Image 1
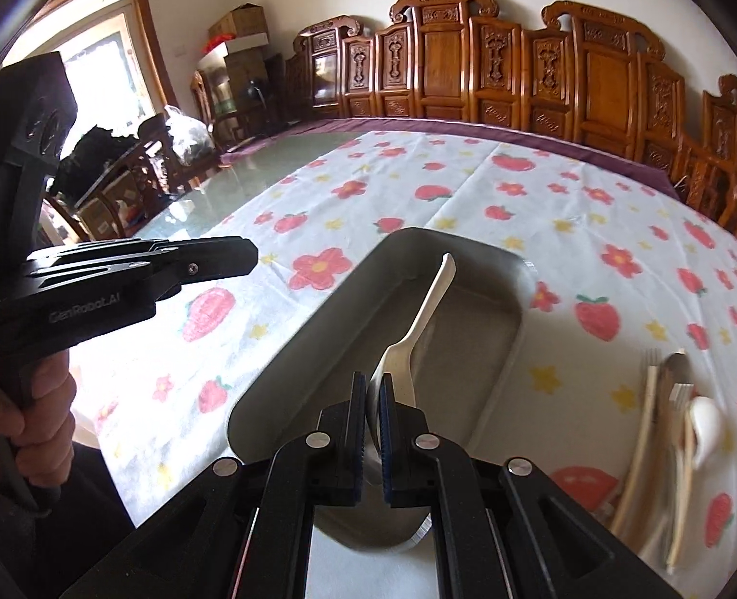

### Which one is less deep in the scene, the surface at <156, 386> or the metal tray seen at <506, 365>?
the metal tray seen at <506, 365>

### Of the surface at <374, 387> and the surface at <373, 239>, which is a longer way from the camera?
the surface at <373, 239>

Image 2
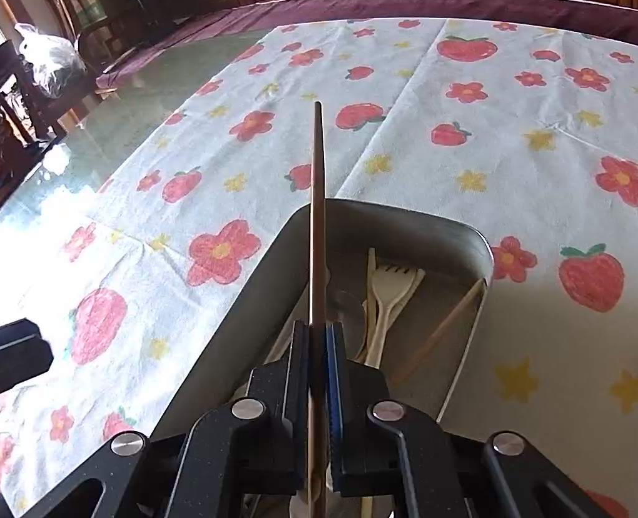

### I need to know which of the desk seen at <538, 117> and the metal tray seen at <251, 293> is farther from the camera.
the desk

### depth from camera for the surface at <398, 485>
about 66 mm

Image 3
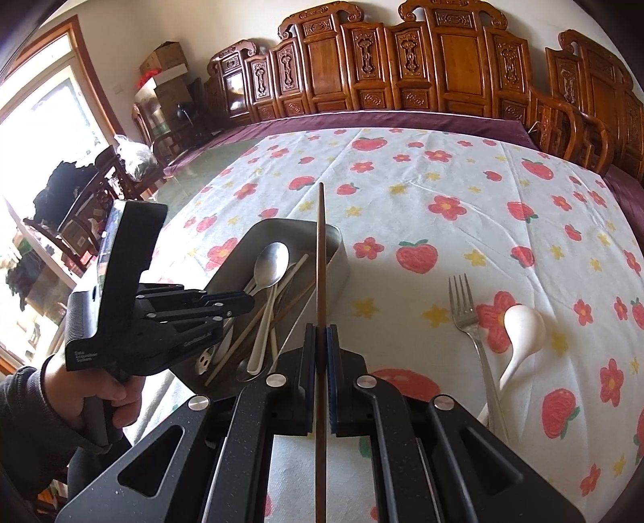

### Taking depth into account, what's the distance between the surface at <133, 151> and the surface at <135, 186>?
about 332 mm

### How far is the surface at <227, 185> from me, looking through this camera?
about 532 mm

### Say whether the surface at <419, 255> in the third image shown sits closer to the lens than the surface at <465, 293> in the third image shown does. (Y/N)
N

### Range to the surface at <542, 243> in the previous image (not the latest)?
about 231 mm

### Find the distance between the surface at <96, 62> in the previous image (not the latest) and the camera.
about 1293 mm

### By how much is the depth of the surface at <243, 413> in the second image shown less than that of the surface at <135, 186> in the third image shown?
1237 mm

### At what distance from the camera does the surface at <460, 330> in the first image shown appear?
about 222 mm

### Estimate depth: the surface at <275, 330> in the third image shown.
about 249 mm

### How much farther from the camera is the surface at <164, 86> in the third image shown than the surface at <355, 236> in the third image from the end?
835 mm

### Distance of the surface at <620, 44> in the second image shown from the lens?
about 349 mm

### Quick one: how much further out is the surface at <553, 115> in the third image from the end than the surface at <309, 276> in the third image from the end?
about 512 mm

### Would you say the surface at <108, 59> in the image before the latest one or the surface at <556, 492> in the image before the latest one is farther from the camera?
the surface at <108, 59> in the image before the latest one

